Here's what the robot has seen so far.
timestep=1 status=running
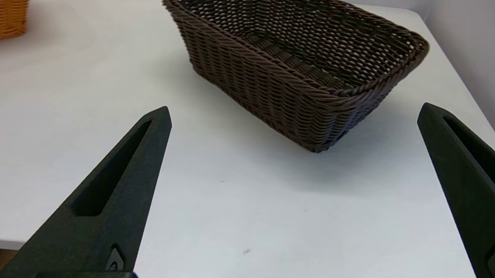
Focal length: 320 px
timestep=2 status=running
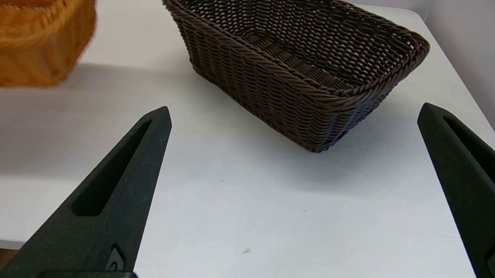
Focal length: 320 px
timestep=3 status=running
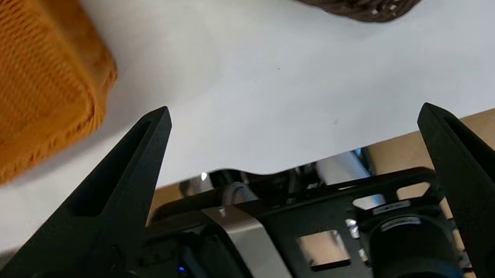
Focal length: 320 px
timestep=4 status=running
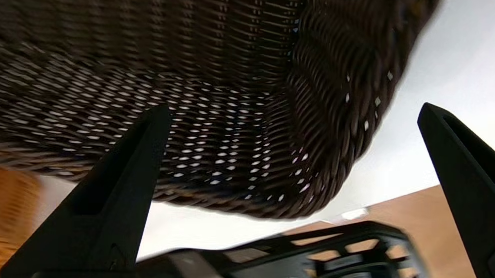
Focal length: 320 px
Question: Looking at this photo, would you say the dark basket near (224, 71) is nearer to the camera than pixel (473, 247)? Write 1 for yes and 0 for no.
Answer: 0

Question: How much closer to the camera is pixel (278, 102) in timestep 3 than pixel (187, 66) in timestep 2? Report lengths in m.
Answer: 0.104

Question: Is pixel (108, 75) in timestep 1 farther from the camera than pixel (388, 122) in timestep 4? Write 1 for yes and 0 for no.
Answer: 1

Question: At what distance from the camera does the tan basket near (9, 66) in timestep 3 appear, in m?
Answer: 0.415

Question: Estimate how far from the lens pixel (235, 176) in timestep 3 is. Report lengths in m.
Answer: 0.415

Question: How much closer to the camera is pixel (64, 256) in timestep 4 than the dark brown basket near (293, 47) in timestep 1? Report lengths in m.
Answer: 0.415

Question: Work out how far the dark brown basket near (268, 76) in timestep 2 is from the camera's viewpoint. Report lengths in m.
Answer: 0.316

